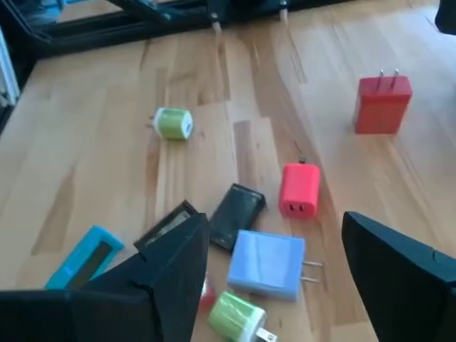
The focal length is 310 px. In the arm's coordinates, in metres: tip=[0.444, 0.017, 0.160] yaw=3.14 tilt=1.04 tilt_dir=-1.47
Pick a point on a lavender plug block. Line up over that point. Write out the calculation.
Lavender plug block: pixel (267, 260)
Going straight down, the gripper lands at: (302, 326)
Error right in the picture ≈ -0.022 m
Error up in the picture ≈ 0.043 m
Picture right, in the arm's axes = (cos(yaw), sin(yaw)) = (cos(3.14), sin(3.14)) = (-1.000, 0.002)
Picture up, in the arm's axes = (-sin(yaw), cos(yaw)) = (-0.002, -1.000)
Move = error right · picture right + error up · picture up = -0.022 · (-1.000, 0.002) + 0.043 · (-0.002, -1.000) = (0.022, -0.043) m
Target = tip + move = (0.444, 0.017) + (0.022, -0.043) = (0.466, -0.026) m
Length of the move = √(0.022² + (-0.043)²) = 0.048 m
Lined up before the move (within 0.02 m)? 0.048 ≥ 0.02, so no
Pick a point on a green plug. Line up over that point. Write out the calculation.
Green plug: pixel (174, 123)
Going straight down, the gripper lands at: (302, 326)
Error right in the picture ≈ -0.121 m
Error up in the picture ≈ 0.207 m
Picture right, in the arm's axes = (cos(yaw), sin(yaw)) = (cos(3.14), sin(3.14)) = (-1.000, 0.002)
Picture up, in the arm's axes = (-sin(yaw), cos(yaw)) = (-0.002, -1.000)
Move = error right · picture right + error up · picture up = -0.121 · (-1.000, 0.002) + 0.207 · (-0.002, -1.000) = (0.121, -0.207) m
Target = tip + move = (0.444, 0.017) + (0.121, -0.207) = (0.565, -0.190) m
Length of the move = √(0.121² + (-0.207)²) = 0.240 m
Lined up before the move (within 0.02 m)? 0.240 ≥ 0.02, so no
